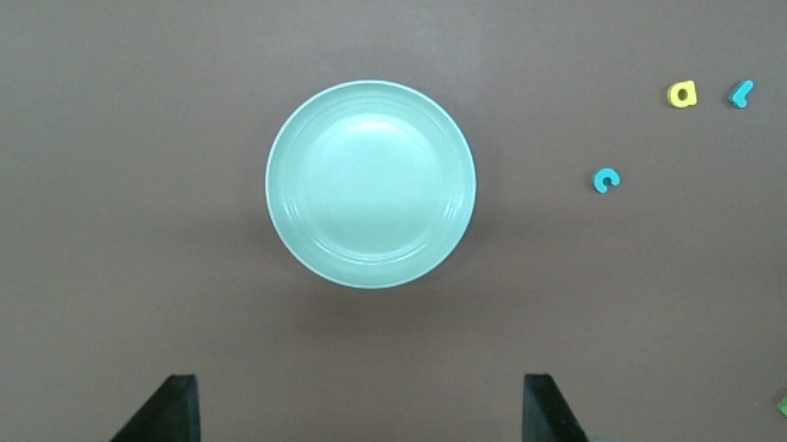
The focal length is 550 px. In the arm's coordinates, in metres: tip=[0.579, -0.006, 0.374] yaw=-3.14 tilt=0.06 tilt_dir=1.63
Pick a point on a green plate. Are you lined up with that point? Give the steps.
Green plate: pixel (369, 165)
Spot straight below the gripper: (385, 186)
Offset right in the picture: about -0.015 m
Offset up in the picture: about 0.022 m
Picture right, in the arm's axes = (cos(yaw), sin(yaw)) = (cos(-3.14), sin(-3.14)) = (-1.000, -0.002)
Picture up, in the arm's axes = (-sin(yaw), cos(yaw)) = (0.002, -1.000)
Move = offset right * picture right + offset up * picture up = -0.015 * (-1.000, -0.002) + 0.022 * (0.002, -1.000) = (0.015, -0.022) m
Goal = tip + move = (0.579, -0.006) + (0.015, -0.022) = (0.594, -0.028) m
Distance to move = sqrt(0.015^2 + (-0.022)^2) = 0.027 m
Lined up (within 0.02 m)? 0.027 >= 0.02, so no
